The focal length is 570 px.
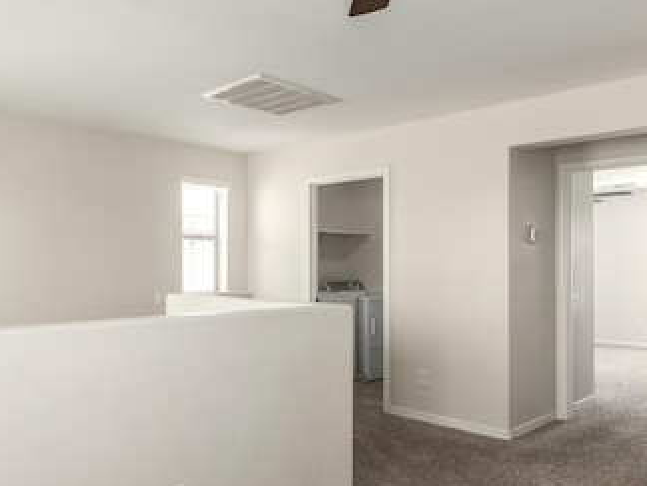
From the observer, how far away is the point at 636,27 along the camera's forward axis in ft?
10.5

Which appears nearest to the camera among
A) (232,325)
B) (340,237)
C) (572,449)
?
(232,325)

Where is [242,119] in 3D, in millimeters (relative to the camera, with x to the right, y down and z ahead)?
(-673, -986, 4544)

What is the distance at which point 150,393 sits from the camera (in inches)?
81.1

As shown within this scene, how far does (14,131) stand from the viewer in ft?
13.3

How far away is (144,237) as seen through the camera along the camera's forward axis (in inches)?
196

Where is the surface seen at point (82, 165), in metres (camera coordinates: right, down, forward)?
(-2.03, -0.66, 4.51)

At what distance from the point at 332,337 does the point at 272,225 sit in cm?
303

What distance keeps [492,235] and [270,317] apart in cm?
245

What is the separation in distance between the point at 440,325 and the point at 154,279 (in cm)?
249

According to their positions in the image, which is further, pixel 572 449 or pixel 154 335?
pixel 572 449

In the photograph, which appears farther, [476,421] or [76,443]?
[476,421]

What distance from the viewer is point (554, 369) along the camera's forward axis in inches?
200

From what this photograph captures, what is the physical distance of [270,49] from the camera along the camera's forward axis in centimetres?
311

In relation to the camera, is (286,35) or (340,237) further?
(340,237)

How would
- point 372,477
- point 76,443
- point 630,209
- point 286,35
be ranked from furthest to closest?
point 630,209
point 372,477
point 286,35
point 76,443

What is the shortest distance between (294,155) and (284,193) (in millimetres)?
385

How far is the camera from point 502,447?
4.24 meters

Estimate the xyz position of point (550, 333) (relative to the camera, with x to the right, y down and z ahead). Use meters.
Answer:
(1.76, 0.74, 5.01)

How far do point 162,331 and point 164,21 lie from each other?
1512mm

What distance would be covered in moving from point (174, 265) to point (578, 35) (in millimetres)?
3562

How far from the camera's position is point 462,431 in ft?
15.1

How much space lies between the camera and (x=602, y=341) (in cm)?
938
